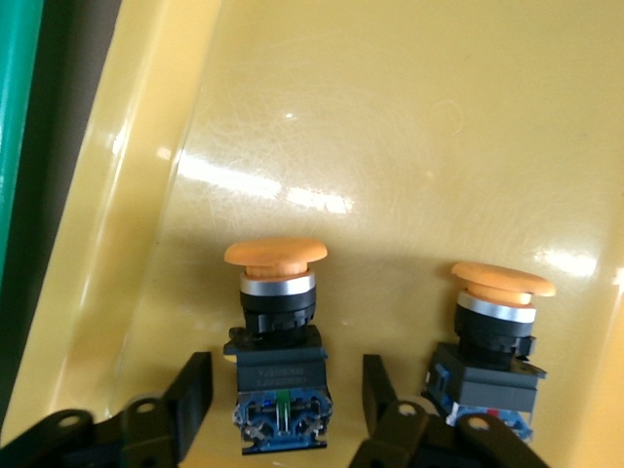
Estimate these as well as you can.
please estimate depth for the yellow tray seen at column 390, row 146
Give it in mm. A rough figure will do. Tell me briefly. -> About 167mm.
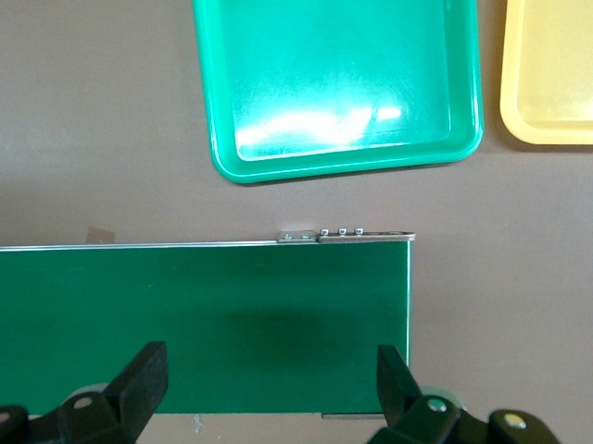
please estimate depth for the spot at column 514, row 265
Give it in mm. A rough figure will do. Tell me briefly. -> About 360mm.
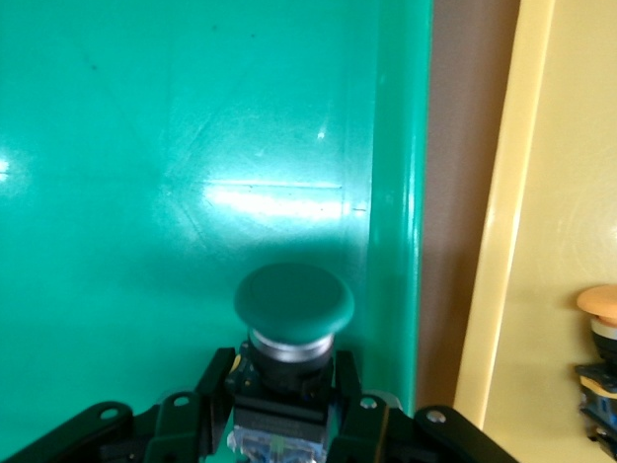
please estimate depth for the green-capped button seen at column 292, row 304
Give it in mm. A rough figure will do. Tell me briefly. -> About 135mm.
